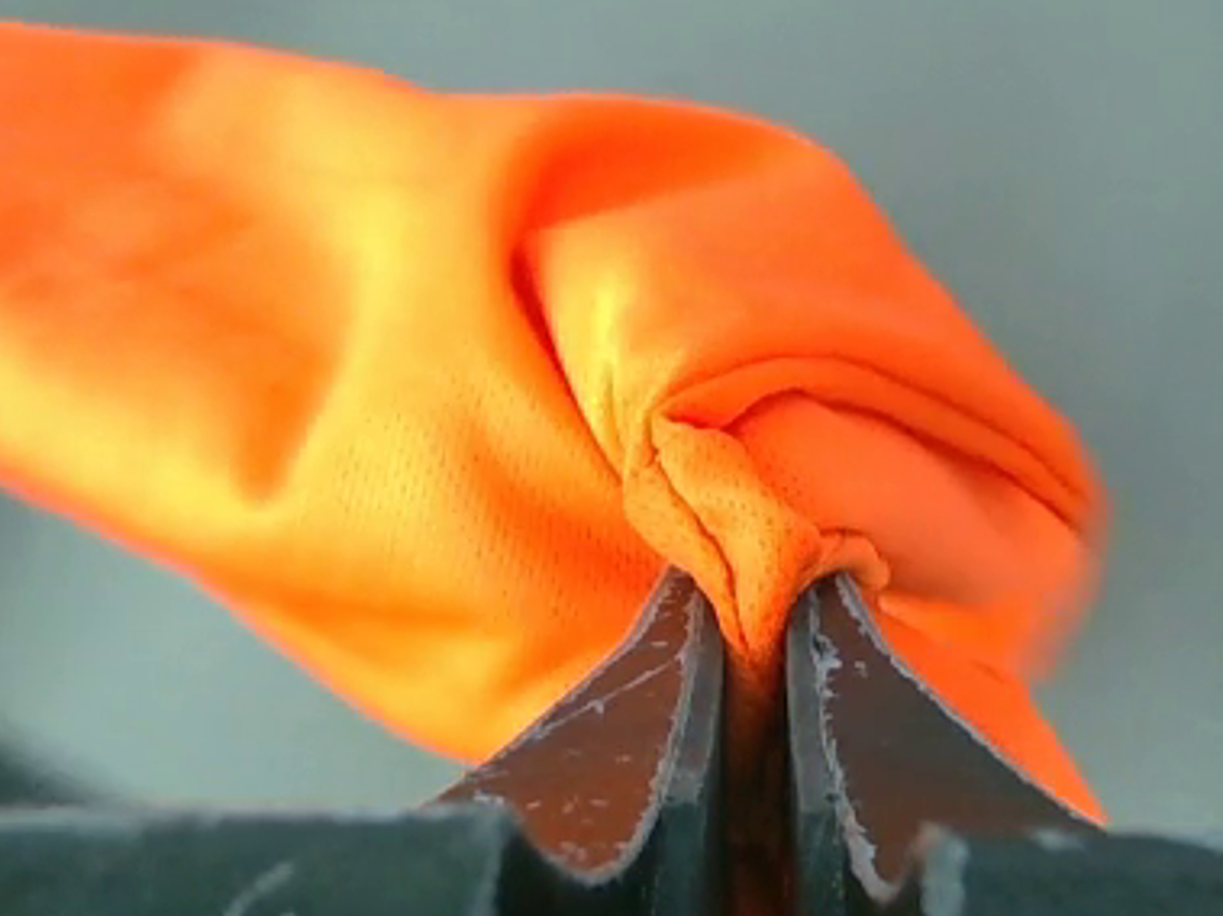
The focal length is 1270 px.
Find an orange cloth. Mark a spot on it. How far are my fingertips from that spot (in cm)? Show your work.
Where the fingertips would meet: pixel (765, 566), depth ≈ 14.9 cm
Orange cloth: pixel (414, 366), depth ≈ 17.0 cm
Forward = object depth - fingertip depth = 17.0 - 14.9 = 2.1 cm
Right of the fingertips ≈ -4.8 cm
Down from the fingertips ≈ -2.4 cm
Distance = √(forward² + right² + down²) = √(2.1² + (-4.8)² + (-2.4)²) = 5.8 cm
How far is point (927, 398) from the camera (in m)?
0.156
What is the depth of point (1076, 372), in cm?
46.3
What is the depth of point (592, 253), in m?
0.165
